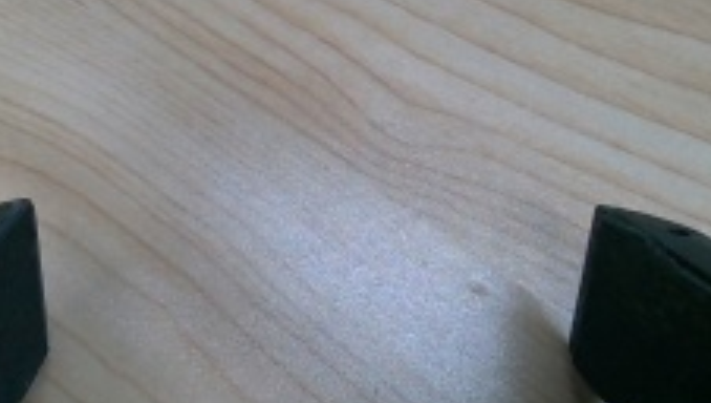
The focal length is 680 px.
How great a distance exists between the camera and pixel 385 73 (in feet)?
0.421

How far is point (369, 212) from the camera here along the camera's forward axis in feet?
0.375

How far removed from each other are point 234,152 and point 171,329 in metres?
0.033

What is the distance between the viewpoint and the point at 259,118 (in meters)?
0.120

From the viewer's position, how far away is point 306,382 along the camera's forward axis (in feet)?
0.328

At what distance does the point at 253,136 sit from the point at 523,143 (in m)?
0.047

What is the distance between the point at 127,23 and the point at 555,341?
0.093 meters

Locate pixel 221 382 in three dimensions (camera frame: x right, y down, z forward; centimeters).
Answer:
(-2.0, 2.7, 9.8)

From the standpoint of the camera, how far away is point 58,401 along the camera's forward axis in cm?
9.2

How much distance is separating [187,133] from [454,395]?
6.1 centimetres

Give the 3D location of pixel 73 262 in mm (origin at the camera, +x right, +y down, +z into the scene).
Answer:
(-44, 10, 102)

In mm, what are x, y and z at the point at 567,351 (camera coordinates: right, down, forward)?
(32, 23, 109)

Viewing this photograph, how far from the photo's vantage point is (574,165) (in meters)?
0.125

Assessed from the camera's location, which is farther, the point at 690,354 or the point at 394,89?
the point at 394,89

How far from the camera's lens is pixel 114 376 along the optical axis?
0.095 metres

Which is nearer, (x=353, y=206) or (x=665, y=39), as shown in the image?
(x=353, y=206)

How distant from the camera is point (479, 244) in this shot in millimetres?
115

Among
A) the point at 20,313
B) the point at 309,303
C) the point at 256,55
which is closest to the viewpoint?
the point at 20,313

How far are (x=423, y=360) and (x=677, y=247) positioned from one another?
3.8 cm

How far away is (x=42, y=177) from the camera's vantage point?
0.108 meters

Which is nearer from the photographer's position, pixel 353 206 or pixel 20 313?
pixel 20 313

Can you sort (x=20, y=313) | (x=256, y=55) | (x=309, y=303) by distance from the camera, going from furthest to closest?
(x=256, y=55)
(x=309, y=303)
(x=20, y=313)

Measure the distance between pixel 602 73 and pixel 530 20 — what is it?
17 mm
